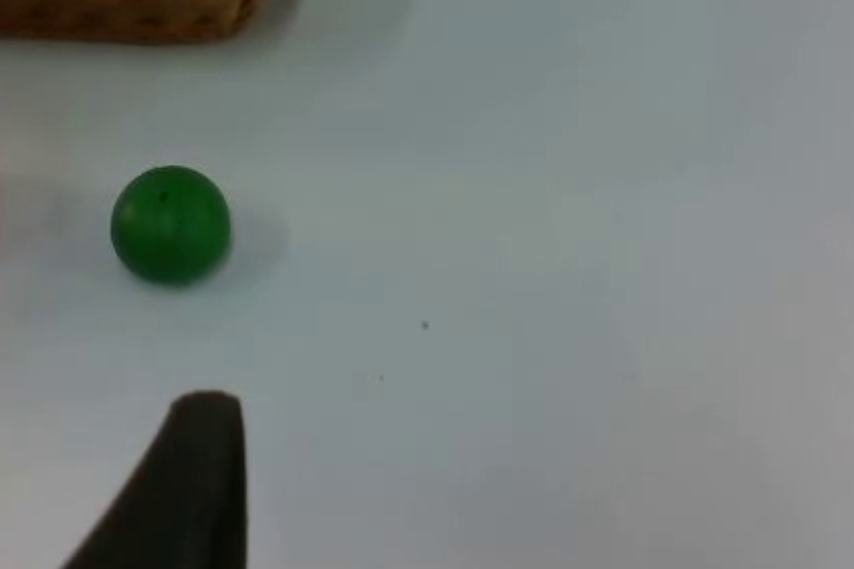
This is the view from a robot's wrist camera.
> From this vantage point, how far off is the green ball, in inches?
17.2
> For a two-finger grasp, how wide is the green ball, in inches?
1.7
